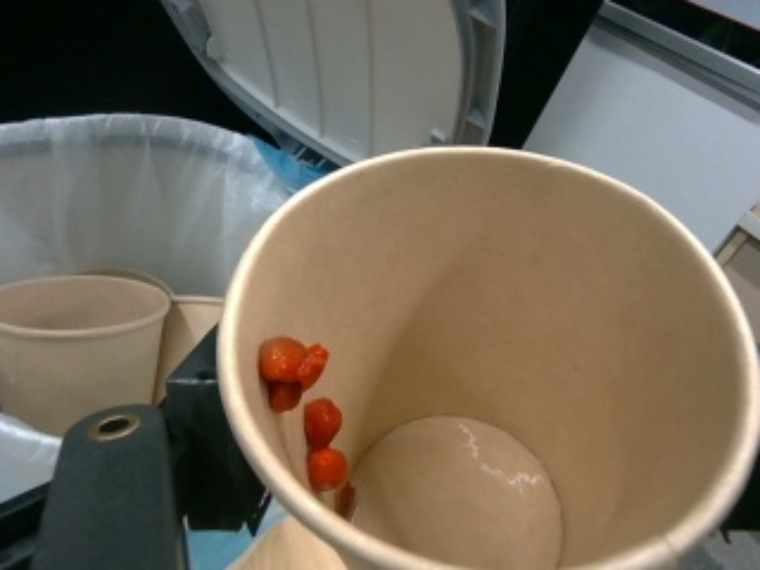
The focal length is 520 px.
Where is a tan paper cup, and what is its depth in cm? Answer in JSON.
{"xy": [516, 305], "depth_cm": 12.6}
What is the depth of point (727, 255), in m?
1.281
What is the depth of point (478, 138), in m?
0.203
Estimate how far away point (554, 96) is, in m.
1.587
